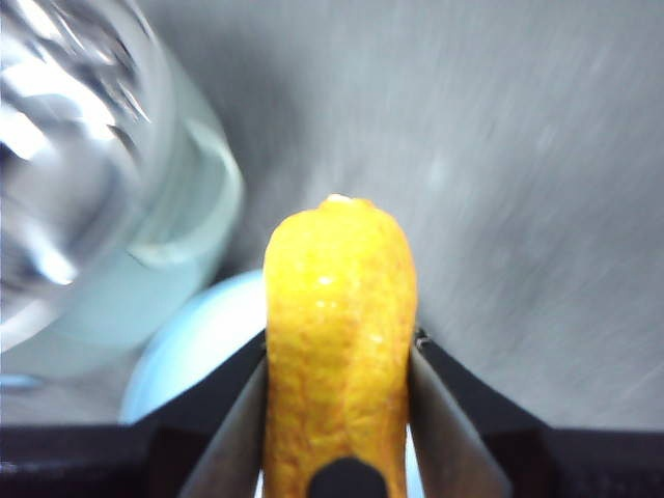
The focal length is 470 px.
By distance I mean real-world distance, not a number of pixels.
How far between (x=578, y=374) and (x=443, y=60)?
0.25 meters

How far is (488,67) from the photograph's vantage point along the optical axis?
36.7 cm

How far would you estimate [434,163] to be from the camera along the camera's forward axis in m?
0.35

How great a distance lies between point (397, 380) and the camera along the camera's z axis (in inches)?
4.06

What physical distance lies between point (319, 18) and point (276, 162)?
5.22 inches

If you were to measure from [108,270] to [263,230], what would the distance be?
0.14 metres

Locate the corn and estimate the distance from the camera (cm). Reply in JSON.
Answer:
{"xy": [337, 343], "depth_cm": 9.4}

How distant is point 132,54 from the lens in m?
0.23

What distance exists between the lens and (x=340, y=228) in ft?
0.34

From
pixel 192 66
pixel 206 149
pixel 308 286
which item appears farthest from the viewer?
pixel 192 66

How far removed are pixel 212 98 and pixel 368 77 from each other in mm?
126

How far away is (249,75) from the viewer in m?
0.38

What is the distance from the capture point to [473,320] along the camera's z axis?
0.32 m

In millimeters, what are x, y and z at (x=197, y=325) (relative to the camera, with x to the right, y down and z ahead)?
(-95, 52, 312)

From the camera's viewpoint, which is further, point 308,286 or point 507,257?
point 507,257

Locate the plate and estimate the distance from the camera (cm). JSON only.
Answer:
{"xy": [197, 352], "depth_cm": 31.5}

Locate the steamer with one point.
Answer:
(93,208)

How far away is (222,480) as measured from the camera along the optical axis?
3.35 inches

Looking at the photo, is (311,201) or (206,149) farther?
(311,201)

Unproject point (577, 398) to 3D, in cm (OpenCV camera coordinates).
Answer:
(15.4, 9.8, 30.5)
